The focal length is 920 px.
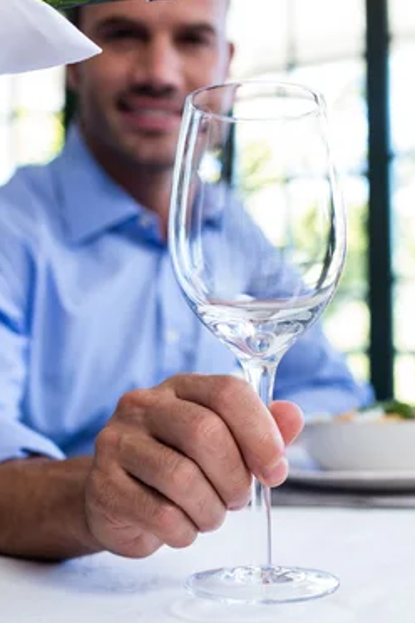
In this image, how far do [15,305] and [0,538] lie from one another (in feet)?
1.72

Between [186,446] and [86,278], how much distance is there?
0.69 meters

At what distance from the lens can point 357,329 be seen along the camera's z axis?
3459 mm

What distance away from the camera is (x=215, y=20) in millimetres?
1251

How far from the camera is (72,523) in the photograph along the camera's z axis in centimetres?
49

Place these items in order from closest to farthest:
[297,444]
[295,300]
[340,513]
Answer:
[295,300], [340,513], [297,444]

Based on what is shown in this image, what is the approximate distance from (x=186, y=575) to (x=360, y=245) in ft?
9.89

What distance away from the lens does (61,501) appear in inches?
19.8

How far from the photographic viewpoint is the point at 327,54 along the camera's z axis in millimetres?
3567

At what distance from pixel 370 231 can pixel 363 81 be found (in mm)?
575

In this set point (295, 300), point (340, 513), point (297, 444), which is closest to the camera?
point (295, 300)

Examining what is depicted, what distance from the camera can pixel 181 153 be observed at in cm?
43

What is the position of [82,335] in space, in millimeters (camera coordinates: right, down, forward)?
(-144, 28, 1068)

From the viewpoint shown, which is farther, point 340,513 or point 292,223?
point 340,513

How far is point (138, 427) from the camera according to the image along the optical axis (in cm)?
46

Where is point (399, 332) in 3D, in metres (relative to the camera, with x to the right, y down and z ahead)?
(0.71, 0.08, 3.38)

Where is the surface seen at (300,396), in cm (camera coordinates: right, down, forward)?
(13, 12, 126)

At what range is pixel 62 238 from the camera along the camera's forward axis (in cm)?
112

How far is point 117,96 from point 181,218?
860mm

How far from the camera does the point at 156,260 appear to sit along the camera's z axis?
1172mm

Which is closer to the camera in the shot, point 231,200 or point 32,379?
point 231,200

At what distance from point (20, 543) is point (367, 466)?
1.08 ft

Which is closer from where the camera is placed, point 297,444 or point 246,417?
point 246,417
